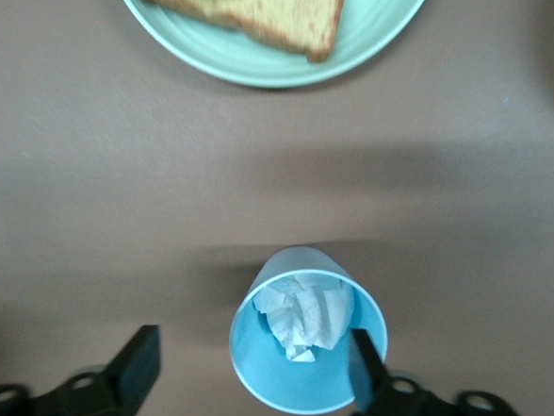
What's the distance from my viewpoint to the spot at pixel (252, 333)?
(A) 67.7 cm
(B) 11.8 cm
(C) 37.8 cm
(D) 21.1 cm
(D) 21.1 cm

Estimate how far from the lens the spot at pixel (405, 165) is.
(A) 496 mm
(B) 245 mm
(B) 245 mm

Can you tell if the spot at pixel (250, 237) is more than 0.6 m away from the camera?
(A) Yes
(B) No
(B) No

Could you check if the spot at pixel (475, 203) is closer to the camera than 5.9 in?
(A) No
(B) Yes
(A) No

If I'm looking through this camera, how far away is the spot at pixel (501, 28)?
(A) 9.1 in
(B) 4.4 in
(A) 9.1 in

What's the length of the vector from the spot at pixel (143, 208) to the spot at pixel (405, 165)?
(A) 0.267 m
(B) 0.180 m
(B) 0.180 m

